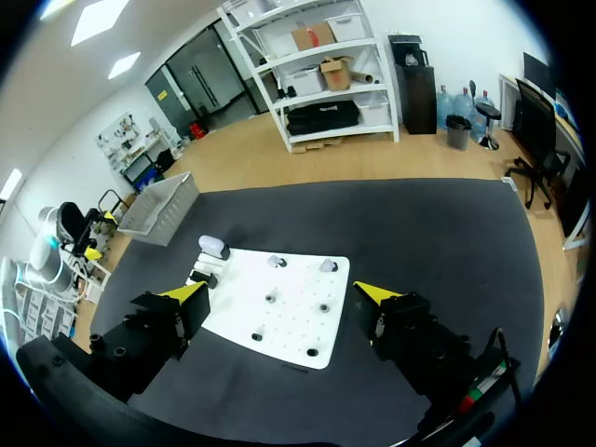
**Question:** How far from the board near (x=237, y=321) is the grey box near (x=163, y=208), in feet?
**Answer:** approx. 1.2 ft

**Question:** Camera-to-board near (x=237, y=321) range, in feet?
**Answer:** approx. 0.9 ft

**Question:** From where this photo was taken, how far away is the surface at (x=261, y=144), in feet?
**Answer:** approx. 8.3 ft

**Question:** Please report the distance between the lens and the surface at (x=131, y=119). Answer in feet.
**Answer:** approx. 10.0 ft

